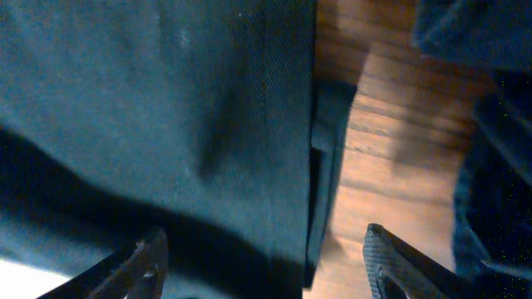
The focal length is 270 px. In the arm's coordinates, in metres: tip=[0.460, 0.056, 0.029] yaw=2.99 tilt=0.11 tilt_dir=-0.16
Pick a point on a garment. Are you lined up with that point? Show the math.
Garment: at (169, 120)
Going straight down, the gripper lands at: (269, 202)
Gap right in the image: about -0.043 m
Gap up in the image: about 0.035 m
Image right, in the arm's axes = (cos(yaw), sin(yaw)) = (cos(2.99), sin(2.99)) = (-0.989, 0.151)
Image up, in the arm's axes = (-sin(yaw), cos(yaw)) = (-0.151, -0.989)
Move = gap right * image right + gap up * image up = -0.043 * (-0.989, 0.151) + 0.035 * (-0.151, -0.989) = (0.037, -0.041) m
New position = tip + move = (0.460, 0.056) + (0.037, -0.041) = (0.497, 0.015) m
Length of the move = sqrt(0.037^2 + (-0.041)^2) = 0.055 m
Lined up (within 0.02 m)? 0.055 >= 0.02, so no
